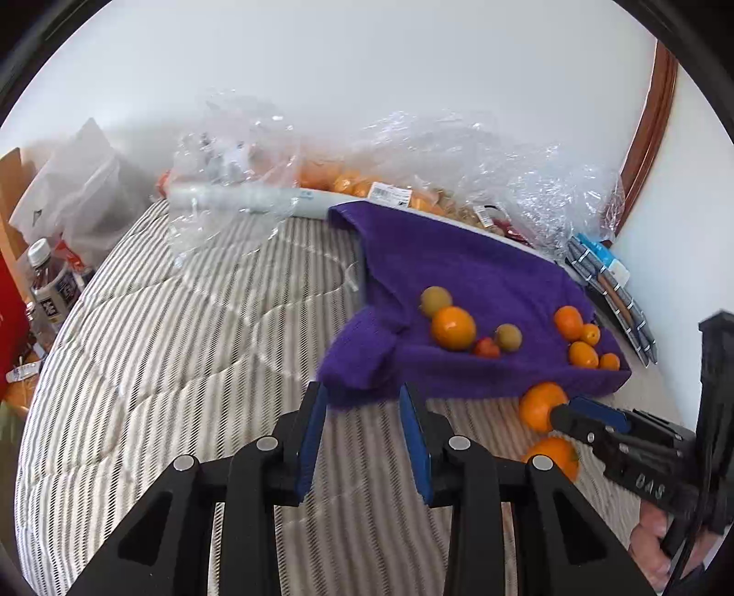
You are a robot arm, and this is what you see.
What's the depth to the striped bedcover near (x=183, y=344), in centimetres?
That's 16 centimetres.
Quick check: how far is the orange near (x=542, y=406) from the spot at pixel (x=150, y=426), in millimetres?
About 254 millimetres, straight-line.
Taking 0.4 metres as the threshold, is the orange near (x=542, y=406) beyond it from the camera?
Nope.
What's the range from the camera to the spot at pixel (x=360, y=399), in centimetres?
Roughly 16 centimetres.
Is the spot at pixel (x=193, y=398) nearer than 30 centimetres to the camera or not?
Yep.
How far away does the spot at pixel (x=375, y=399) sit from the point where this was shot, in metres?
Close to 0.17 metres.
